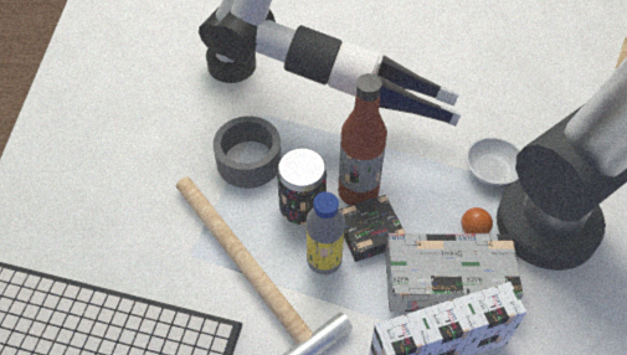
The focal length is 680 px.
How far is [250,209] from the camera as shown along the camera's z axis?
97.4 cm

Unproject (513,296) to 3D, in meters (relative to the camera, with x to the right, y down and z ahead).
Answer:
(0.230, 0.136, 0.792)

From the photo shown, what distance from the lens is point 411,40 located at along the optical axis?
117.2cm

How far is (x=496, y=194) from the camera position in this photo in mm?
990

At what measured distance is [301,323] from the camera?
852mm

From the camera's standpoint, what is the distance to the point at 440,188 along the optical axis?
99.6cm

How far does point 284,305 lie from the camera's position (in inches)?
34.00

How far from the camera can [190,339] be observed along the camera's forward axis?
0.85 meters

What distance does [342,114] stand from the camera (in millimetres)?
1076

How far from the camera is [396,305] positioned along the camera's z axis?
0.87 metres

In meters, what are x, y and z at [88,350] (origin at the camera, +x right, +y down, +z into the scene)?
(-0.277, 0.213, 0.841)

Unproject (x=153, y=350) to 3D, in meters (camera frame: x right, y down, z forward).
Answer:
(-0.197, 0.212, 0.840)
